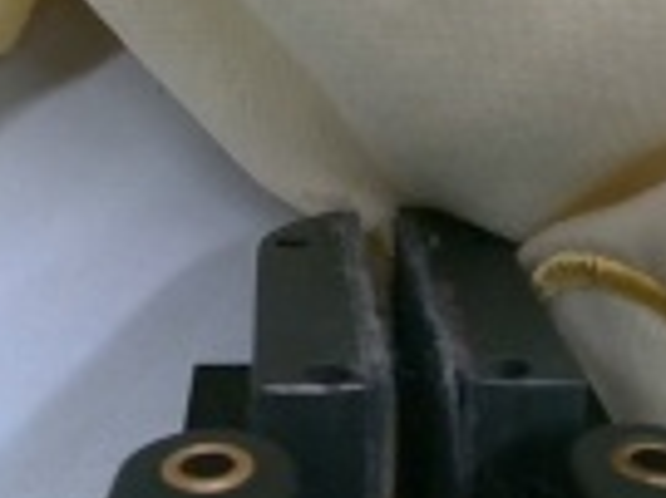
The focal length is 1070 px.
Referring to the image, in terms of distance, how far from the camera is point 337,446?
0.086m

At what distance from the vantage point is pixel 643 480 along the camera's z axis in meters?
0.078

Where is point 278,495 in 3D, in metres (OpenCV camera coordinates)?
(-0.004, 0.018, 0.076)

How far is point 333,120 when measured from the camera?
0.425 ft

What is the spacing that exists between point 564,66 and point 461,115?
0.012 meters

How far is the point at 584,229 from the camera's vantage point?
0.110 metres

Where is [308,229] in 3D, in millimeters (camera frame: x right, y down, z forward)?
(-3, -2, 121)

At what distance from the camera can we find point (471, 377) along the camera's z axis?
0.285 feet

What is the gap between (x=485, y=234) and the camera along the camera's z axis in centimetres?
12.1

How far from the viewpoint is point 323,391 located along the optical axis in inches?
3.36

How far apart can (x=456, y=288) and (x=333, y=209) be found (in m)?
0.038

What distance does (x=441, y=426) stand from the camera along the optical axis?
0.090 meters

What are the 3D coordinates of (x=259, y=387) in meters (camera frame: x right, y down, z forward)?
(-0.006, 0.011, 0.086)

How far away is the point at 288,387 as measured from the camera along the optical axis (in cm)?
8.6

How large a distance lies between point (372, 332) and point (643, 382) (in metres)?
0.029
